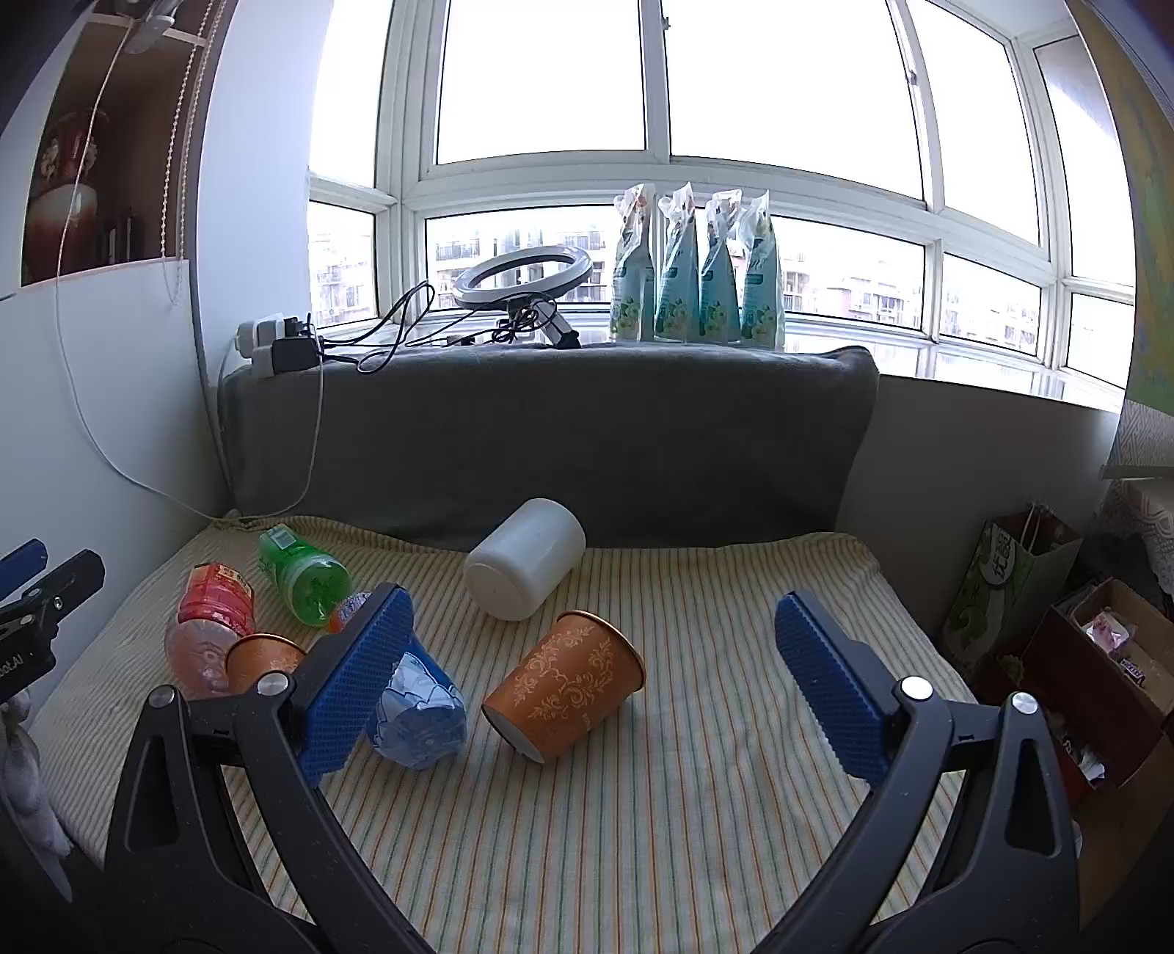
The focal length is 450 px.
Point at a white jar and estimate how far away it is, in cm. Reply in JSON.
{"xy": [524, 558], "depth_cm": 34.1}
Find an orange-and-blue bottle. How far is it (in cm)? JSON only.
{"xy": [409, 697], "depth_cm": 20.7}
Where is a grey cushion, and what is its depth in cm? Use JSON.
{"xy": [549, 439], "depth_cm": 46.0}
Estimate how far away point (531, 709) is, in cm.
21.6
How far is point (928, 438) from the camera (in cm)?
44.2
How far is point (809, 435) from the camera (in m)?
0.444
